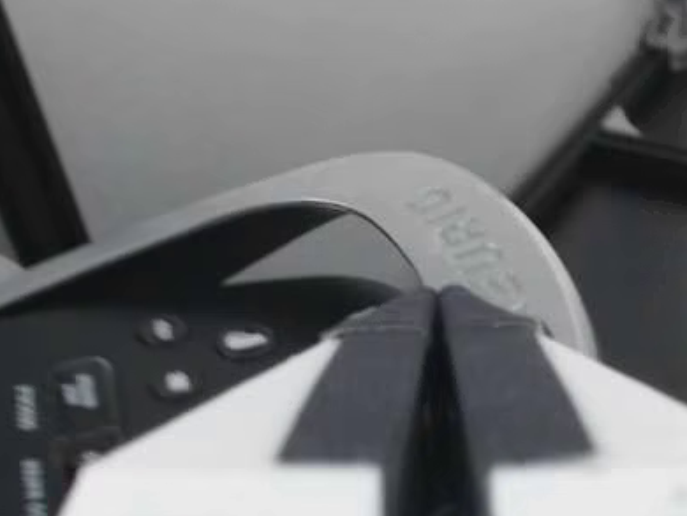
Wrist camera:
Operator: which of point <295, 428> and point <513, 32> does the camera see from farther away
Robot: point <513, 32>
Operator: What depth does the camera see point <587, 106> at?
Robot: approx. 0.664 m
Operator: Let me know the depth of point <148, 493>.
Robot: approx. 0.067 m
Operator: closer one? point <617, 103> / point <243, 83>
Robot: point <243, 83>
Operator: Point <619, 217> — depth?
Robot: approx. 0.600 m
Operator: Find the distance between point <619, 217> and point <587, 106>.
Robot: approx. 0.094 m
